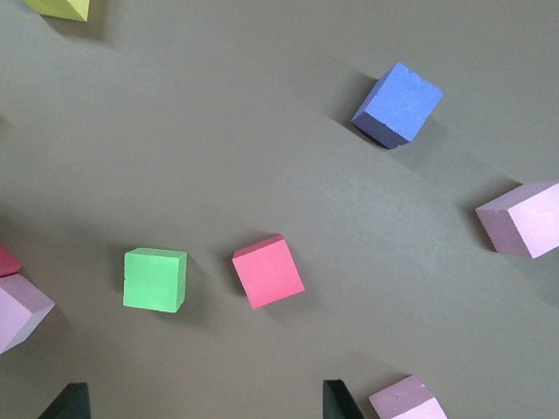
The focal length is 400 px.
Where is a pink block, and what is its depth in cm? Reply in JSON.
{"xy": [266, 267], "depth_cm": 42.0}
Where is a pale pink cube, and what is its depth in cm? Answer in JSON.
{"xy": [407, 408], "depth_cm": 43.0}
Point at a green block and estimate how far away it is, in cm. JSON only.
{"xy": [154, 273], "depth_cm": 42.4}
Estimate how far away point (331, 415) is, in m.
0.137
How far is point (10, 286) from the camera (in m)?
0.452
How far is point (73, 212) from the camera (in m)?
0.484
